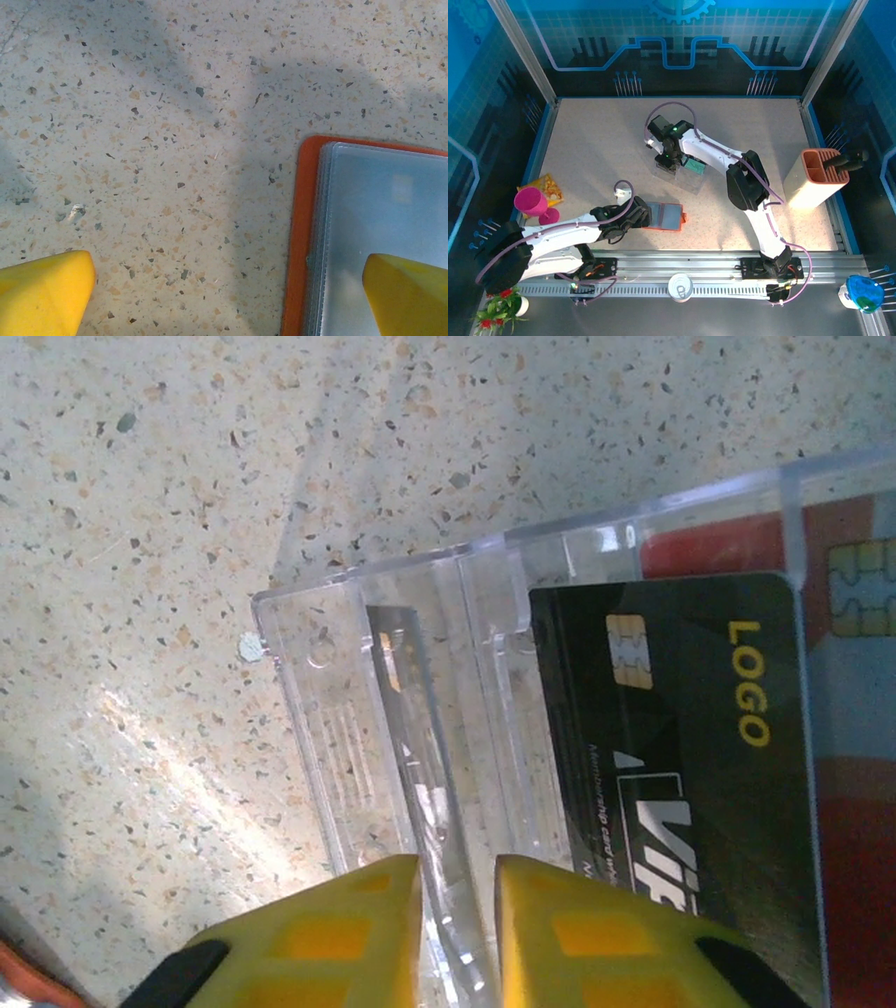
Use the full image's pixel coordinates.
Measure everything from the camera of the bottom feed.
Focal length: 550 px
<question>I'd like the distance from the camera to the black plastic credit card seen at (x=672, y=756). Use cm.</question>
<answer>8.2 cm</answer>
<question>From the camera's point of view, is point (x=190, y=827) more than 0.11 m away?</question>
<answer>Yes</answer>
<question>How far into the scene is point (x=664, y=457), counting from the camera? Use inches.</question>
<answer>5.8 in</answer>
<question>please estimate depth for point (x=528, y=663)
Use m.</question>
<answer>0.150 m</answer>
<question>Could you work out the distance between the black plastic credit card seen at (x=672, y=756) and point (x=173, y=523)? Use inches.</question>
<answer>5.2 in</answer>
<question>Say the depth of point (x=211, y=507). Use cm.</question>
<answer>14.2 cm</answer>
